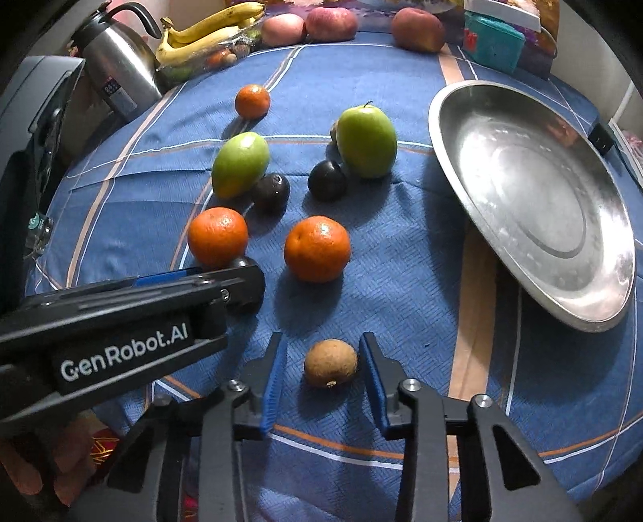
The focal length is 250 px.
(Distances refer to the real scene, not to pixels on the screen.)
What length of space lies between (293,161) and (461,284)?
14.2cm

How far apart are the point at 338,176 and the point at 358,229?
3.5 centimetres

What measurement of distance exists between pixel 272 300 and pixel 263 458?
0.10m

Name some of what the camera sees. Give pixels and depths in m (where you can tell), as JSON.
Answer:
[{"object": "small brown fruit", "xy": [330, 362], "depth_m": 0.101}, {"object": "green apple", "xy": [367, 141], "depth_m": 0.127}, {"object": "steel plate", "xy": [535, 197]}, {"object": "green mango", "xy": [240, 164], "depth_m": 0.140}]

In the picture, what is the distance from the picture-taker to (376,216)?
0.475 feet

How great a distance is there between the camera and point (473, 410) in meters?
0.06

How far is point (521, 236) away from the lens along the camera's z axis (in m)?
0.13

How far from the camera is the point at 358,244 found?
14.1cm

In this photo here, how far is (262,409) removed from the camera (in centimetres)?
6.9

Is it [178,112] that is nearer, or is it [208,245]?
[208,245]

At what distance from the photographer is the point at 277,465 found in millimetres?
108

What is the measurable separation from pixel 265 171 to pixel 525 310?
0.20 m

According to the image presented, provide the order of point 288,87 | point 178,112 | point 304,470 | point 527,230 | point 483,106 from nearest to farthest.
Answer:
point 304,470
point 527,230
point 483,106
point 288,87
point 178,112

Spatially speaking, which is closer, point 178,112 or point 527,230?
point 527,230

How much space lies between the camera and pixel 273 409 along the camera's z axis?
0.08 metres

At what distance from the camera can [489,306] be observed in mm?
118

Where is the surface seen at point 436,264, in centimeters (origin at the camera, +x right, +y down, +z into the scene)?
(6.7, -0.7, 13.1)

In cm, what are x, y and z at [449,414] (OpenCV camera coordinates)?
(4.3, 4.6, 6.5)
